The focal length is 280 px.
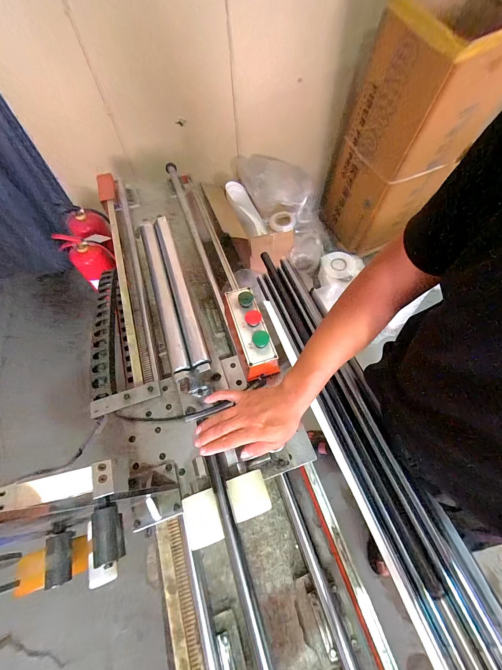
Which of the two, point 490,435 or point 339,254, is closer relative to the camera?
point 490,435

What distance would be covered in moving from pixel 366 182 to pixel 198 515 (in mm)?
1790

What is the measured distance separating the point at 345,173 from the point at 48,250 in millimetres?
2136

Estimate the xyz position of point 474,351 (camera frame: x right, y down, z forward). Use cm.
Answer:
(32.6, 2.3, 40.2)

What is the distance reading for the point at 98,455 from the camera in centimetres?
62.1

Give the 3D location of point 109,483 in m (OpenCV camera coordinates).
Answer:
(-0.194, 0.204, 0.379)

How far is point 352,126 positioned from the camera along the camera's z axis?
1393 millimetres

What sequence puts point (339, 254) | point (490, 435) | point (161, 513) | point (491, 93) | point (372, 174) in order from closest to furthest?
point (490, 435) → point (161, 513) → point (491, 93) → point (372, 174) → point (339, 254)

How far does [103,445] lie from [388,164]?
1.717 meters

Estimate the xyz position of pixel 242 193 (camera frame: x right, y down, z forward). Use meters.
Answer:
(-0.052, -0.856, 1.673)

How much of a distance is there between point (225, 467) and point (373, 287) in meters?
0.385

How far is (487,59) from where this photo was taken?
0.999 m

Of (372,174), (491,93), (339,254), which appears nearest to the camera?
(491,93)

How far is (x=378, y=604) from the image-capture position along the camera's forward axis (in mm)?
1109

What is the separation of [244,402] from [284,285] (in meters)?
0.420

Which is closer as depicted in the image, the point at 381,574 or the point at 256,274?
the point at 381,574

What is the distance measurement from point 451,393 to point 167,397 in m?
0.583

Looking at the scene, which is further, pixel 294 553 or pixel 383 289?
pixel 294 553

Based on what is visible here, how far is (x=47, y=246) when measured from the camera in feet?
6.639

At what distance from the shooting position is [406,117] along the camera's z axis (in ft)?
4.016

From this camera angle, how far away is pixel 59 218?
6.450 feet

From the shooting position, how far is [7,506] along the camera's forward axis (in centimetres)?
33.1

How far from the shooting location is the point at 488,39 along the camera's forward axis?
90.9 centimetres
